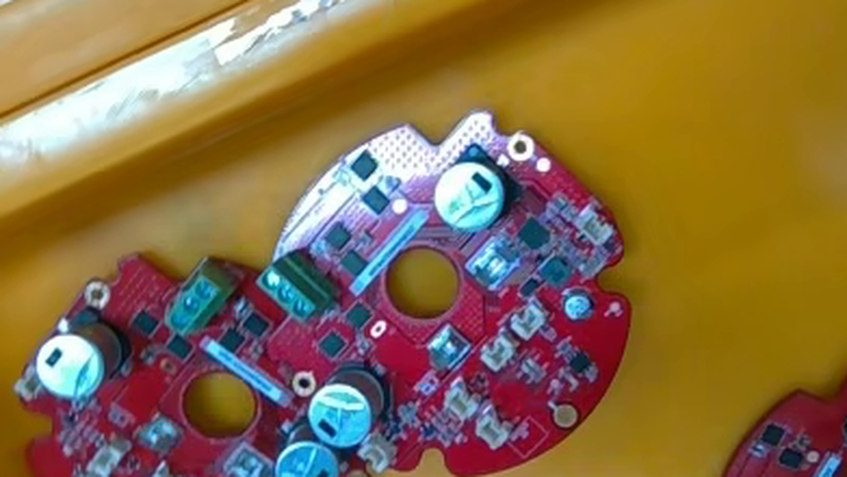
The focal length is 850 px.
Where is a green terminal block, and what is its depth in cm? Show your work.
Pixel: (293, 282)
Edge pixels: (275, 263), (319, 311)
Size in the image = sqrt((319 - 275)**2 + (311 - 263)**2) = 65 px
Real size ~ 1.6 cm
Distance = focal length * real size / size in the image = 850 * 1.6 / 65 = 20.9 cm
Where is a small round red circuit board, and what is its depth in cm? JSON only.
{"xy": [334, 380], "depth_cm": 21.8}
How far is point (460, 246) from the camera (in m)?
0.216
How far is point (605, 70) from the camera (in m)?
0.208
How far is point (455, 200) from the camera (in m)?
0.198
